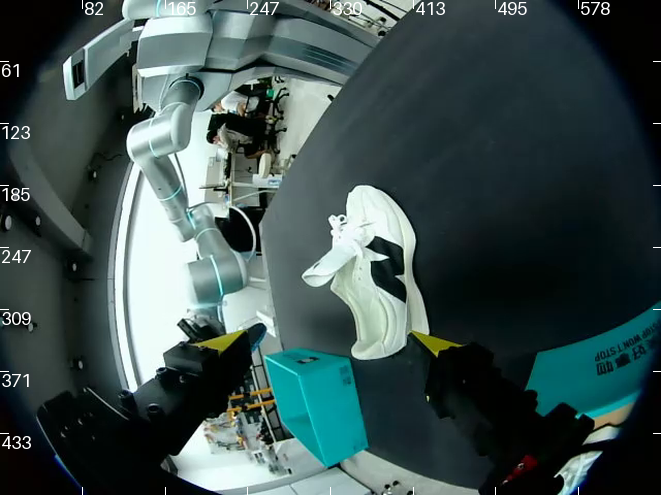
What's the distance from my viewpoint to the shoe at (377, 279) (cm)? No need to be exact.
29
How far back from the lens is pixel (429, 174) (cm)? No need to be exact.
30
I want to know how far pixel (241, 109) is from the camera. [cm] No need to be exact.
278
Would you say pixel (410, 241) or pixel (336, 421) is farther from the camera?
pixel (336, 421)
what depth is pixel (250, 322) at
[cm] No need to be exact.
296
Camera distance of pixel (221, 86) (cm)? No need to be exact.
50
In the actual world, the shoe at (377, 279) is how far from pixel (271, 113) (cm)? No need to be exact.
401
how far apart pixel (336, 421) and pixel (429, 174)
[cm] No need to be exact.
56
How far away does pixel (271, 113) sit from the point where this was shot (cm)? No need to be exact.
323
